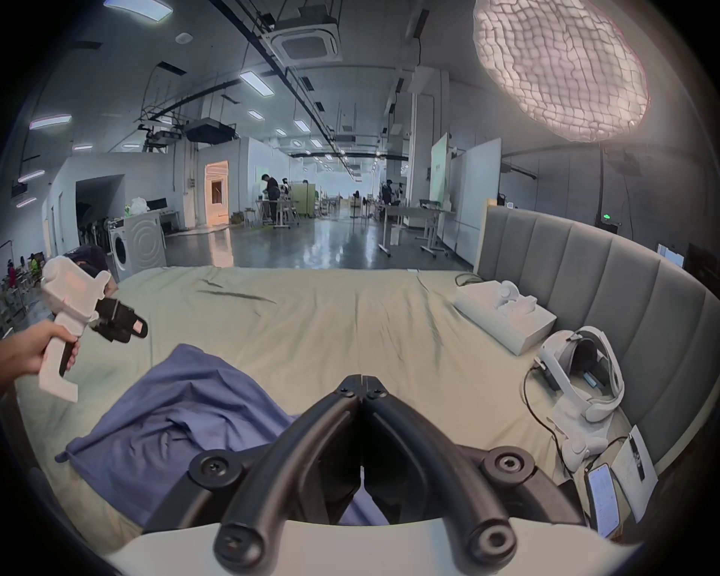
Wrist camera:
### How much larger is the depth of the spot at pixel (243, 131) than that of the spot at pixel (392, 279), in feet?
14.8 feet

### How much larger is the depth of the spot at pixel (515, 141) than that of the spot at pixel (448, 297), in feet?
12.9 feet

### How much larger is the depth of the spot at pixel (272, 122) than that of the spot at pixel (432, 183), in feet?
5.4 feet

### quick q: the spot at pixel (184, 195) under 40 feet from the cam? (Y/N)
Y

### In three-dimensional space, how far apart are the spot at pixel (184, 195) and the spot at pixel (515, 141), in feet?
36.4 feet

